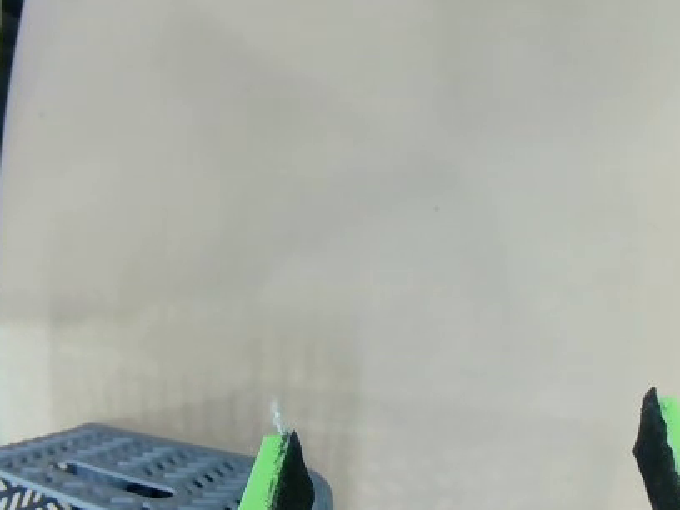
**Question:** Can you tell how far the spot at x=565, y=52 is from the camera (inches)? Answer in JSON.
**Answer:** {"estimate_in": 12.0}

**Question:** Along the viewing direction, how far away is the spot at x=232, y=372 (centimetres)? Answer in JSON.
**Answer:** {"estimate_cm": 36.5}

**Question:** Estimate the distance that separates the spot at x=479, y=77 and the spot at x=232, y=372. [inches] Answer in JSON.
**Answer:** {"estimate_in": 8.9}

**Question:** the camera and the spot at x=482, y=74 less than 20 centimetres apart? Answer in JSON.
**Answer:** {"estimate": false}

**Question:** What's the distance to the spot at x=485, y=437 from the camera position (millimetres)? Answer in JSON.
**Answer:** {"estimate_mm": 317}

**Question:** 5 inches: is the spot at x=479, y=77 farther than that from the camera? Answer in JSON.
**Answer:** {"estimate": true}

